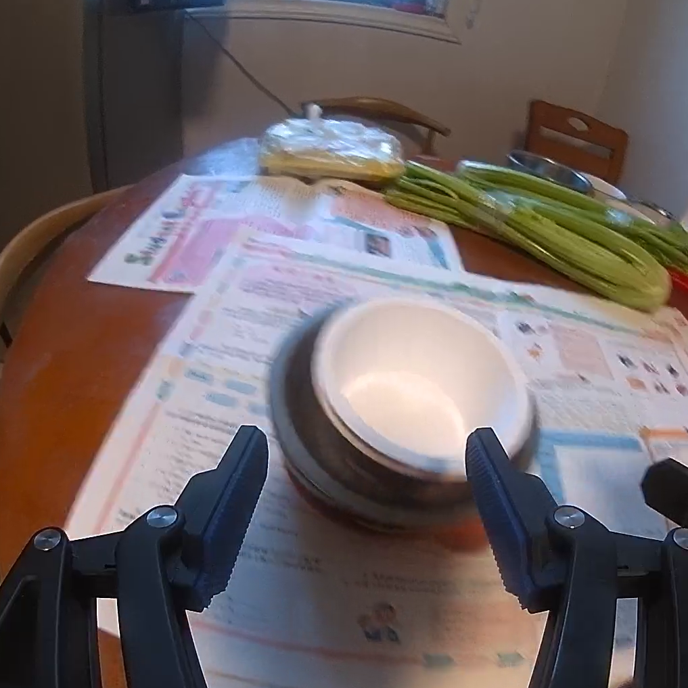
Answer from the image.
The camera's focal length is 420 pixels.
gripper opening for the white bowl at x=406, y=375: 11 cm
